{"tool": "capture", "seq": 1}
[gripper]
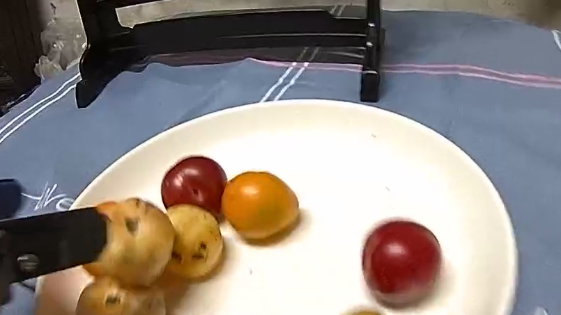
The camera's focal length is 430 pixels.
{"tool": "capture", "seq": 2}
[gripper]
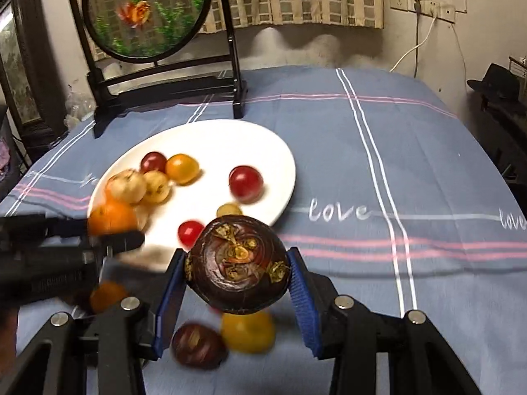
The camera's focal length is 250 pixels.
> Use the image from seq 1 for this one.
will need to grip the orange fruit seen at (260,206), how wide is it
3.9 cm
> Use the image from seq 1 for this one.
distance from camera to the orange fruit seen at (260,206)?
22.8 cm
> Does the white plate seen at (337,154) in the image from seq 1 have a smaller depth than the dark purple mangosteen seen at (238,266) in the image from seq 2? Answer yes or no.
No
